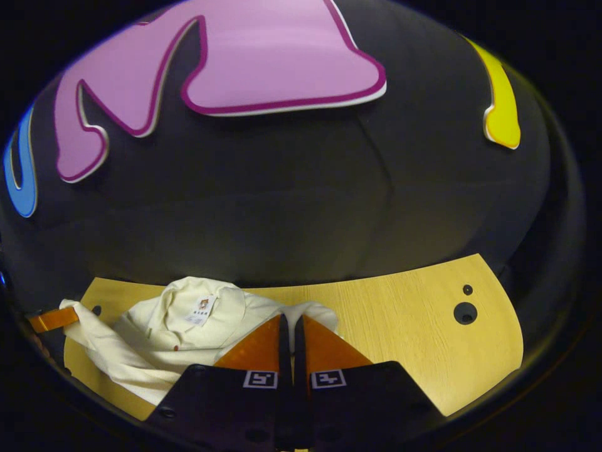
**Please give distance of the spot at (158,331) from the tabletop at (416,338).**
About 45.0 centimetres apart.

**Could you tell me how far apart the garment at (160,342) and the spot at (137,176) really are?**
Roughly 31.6 centimetres.

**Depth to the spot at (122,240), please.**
Somewhere near 23.3 centimetres.

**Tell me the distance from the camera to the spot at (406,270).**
Its depth is about 37.2 centimetres.

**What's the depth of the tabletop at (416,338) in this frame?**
23.9 centimetres or so.

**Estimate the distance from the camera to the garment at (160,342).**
Its depth is about 23.5 centimetres.

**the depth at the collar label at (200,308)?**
That's 31.3 centimetres.

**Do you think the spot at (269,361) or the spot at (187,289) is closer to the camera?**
the spot at (269,361)

